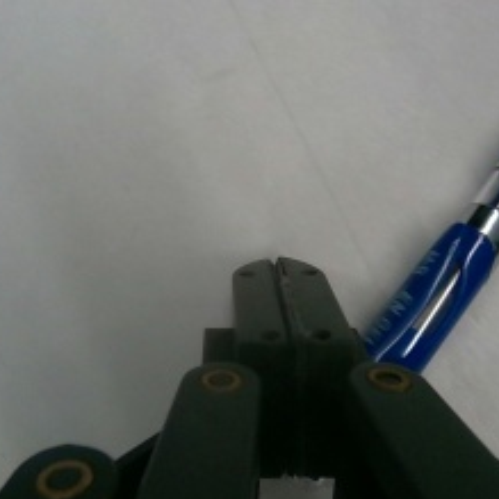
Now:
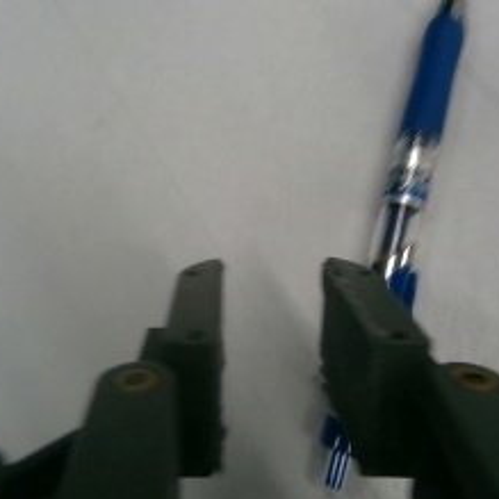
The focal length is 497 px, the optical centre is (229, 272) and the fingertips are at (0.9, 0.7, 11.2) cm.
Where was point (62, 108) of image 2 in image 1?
[175, 48]
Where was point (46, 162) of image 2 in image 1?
[148, 118]
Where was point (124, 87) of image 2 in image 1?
[259, 30]
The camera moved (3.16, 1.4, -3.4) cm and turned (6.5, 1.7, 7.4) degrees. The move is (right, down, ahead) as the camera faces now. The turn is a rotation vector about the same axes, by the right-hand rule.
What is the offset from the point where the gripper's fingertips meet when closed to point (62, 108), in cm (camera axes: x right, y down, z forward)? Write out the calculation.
Match in image 1: (175, 48)
Lens distortion: small
With the camera's turn undone = (175, 48) rotated by (-6.5, -1.7, -7.4) degrees = (139, 121)
Disparity in x = 139 − 62 = 77 px
Pixels from centre = 139 − 229 = -90 px
Depth = (focal length × move right − pixels from centre × move ahead) ÷ disparity = (497 × 3.16 − (-90) × (-3.4)) ÷ 77 = (1570.52 − 306) ÷ 77 = 1264.52 ÷ 77 = 16.4 cm
Right of the camera = (x − centre x) × depth ÷ focal length = (62 − 229) × 16.4 ÷ 497 = -5.5 cm
Down from the camera = (y − centre y) × depth ÷ focal length = (108 − 272) × 16.4 ÷ 497 = -5.4 cm
Offset = (right, down, depth) − fingertips = (-5.5, -5.4, 16.4) − (0.9, 0.7, 11.2) = (-6.4, -6.1, 5.2) cm
Between the fingers? no
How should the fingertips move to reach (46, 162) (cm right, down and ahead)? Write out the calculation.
Match in image 1: (148, 118)
Lens distortion: small
With the camera's turn undone = (148, 118) rotated by (-6.5, -1.7, -7.4) degrees = (120, 189)
Disparity in x = 120 − 46 = 74 px
Pixels from centre = 120 − 229 = -109 px
Depth = (focal length × move right − pixels from centre × move ahead) ÷ disparity = (497 × 3.16 − (-109) × (-3.4)) ÷ 74 = (1570.52 − 370.6) ÷ 74 = 1199.92 ÷ 74 = 16.2 cm
Right of the camera = (x − centre x) × depth ÷ focal length = (46 − 229) × 16.2 ÷ 497 = -6.0 cm
Down from the camera = (y − centre y) × depth ÷ focal length = (162 − 272) × 16.2 ÷ 497 = -3.6 cm
Offset = (right, down, depth) − fingertips = (-6.0, -3.6, 16.2) − (0.9, 0.7, 11.2) = (-6.9, -4.3, 5.0) cm
Between the fingers? no
